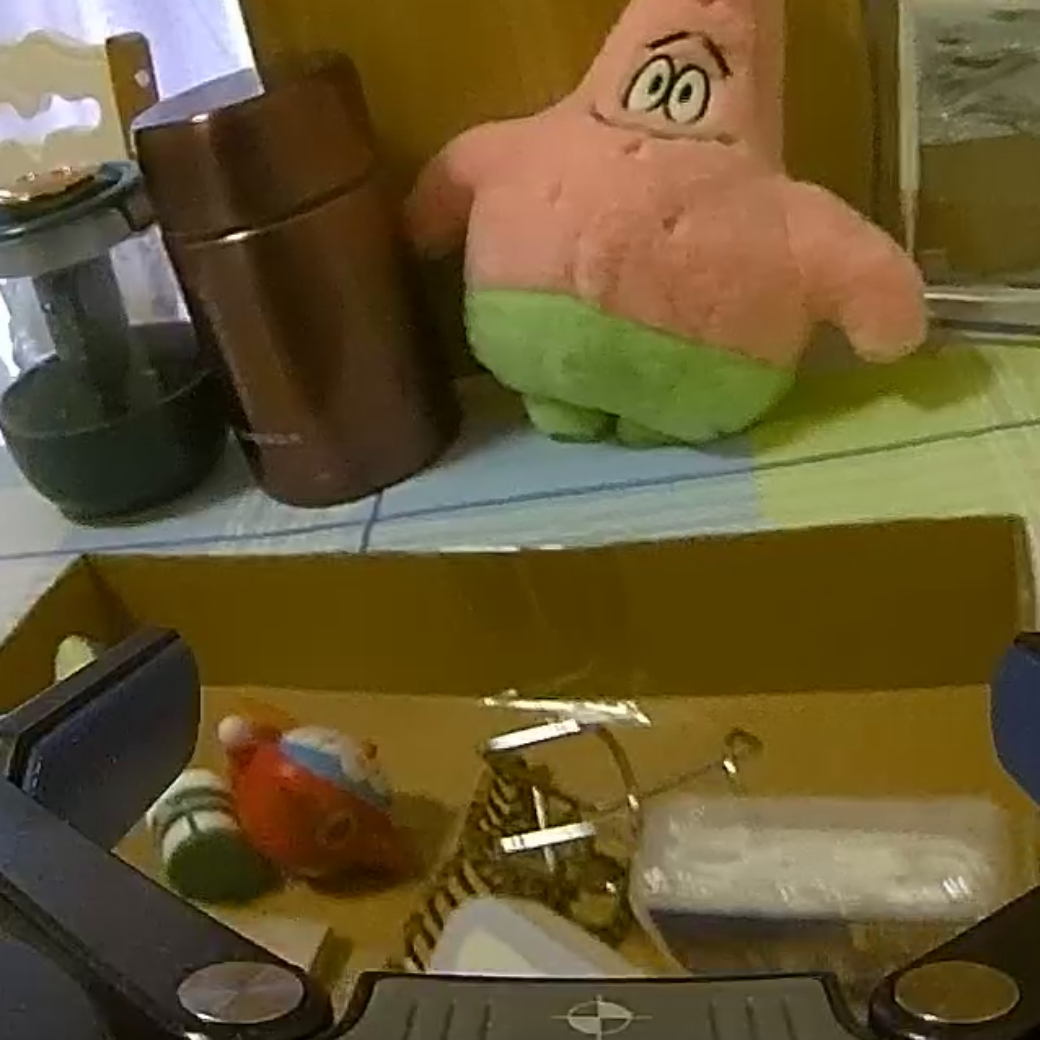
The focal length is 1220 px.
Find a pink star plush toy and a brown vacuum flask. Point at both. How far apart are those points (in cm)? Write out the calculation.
Pink star plush toy: pixel (649, 276), depth ≈ 48.4 cm
Brown vacuum flask: pixel (277, 217), depth ≈ 51.6 cm
Difference in the image plane ≈ 16.2 cm
Depth difference = 51.6 − 48.4 = 3.2 cm
Total distance = √(difference in the image plane² + depth difference²) = √(16.2² + 3.2²) = 16.5 cm
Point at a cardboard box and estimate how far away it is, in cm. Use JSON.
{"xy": [848, 644], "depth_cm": 36.2}
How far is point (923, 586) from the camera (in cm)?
34.8
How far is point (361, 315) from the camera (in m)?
0.54
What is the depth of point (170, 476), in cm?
57.8
